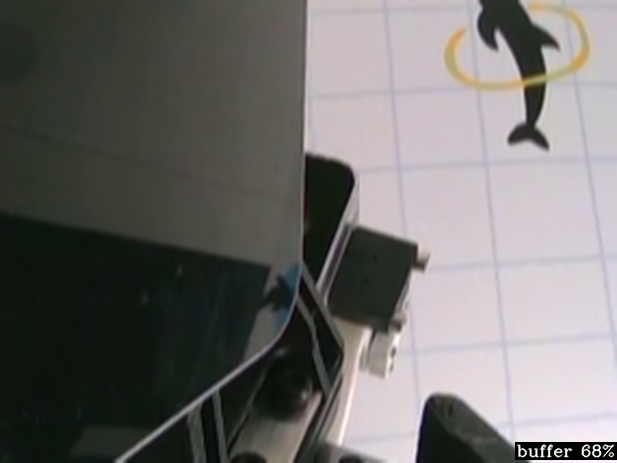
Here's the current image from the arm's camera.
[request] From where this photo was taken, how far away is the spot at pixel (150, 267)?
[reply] 3 inches
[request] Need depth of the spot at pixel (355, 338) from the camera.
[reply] 8 inches
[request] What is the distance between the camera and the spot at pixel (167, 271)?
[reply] 3 inches
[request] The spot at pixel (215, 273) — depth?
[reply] 4 inches
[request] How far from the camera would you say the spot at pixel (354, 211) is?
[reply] 8 inches
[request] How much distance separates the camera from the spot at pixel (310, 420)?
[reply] 6 inches
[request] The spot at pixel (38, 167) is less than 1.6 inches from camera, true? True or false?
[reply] false
